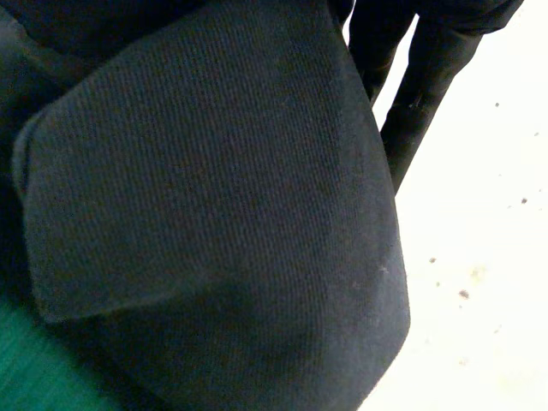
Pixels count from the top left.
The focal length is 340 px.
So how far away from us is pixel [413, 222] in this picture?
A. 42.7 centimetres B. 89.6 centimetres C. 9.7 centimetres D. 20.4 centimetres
A.
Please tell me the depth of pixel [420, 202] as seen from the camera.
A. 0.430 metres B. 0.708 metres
A.
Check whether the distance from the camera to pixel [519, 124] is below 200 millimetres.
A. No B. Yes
A.
